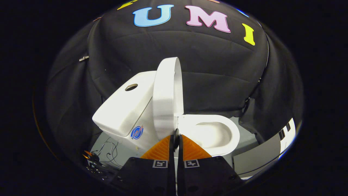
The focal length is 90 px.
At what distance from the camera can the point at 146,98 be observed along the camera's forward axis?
0.258m

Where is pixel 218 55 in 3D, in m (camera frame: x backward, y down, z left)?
(-0.551, -0.412, -0.330)

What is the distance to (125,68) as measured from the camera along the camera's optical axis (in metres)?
0.617

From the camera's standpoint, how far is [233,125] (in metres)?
0.479

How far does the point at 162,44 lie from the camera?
1.645 feet

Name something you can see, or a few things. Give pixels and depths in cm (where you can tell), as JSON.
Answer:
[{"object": "blue sticker", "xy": [137, 132], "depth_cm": 20.7}, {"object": "tank", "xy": [123, 107], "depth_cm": 19.6}, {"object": "grey panel", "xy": [258, 156]}]

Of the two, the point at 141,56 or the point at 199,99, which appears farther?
the point at 199,99

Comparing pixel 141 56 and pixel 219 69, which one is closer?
pixel 141 56

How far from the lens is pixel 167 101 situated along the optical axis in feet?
0.412

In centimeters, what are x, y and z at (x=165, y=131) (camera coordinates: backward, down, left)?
(-13.6, 5.4, 1.8)

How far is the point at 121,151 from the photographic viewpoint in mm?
633

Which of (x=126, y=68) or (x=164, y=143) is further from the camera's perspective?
(x=126, y=68)

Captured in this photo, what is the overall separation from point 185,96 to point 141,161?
785mm

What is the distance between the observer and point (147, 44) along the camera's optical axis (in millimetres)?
497

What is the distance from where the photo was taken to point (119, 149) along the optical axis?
0.645 m

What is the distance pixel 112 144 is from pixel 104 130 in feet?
2.674

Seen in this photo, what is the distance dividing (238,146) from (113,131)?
1.090 meters

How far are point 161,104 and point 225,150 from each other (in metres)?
0.491
